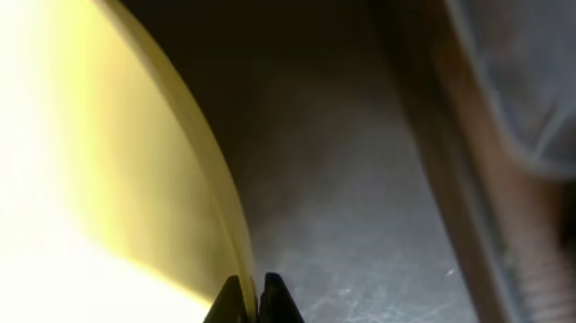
What's the spatial distance between the spot at [426, 115] and the spot at [398, 209]?
(A) 37 mm (B) 25 mm
-> A
How far is the spot at [504, 317] from the spot at [512, 208]?
(A) 40 mm (B) 11 mm (C) 21 mm (D) 5 mm
-> A
Is the spot at [152, 161] less than 42 mm away from where the picture was taken?
(A) No (B) Yes
-> A
What's the z-distance of the spot at [350, 166] from the camera?
(A) 350 mm (B) 81 mm (C) 726 mm (D) 169 mm
-> D
camera to the spot at [398, 209] distance pls
(A) 110 mm (B) 72 mm (C) 167 mm
-> C
The spot at [403, 20] is less than 320 mm from camera, true?
(A) No (B) Yes
-> B
From the spot at [152, 161], how far is the spot at [350, 166]?
(A) 86 mm (B) 130 mm
-> A
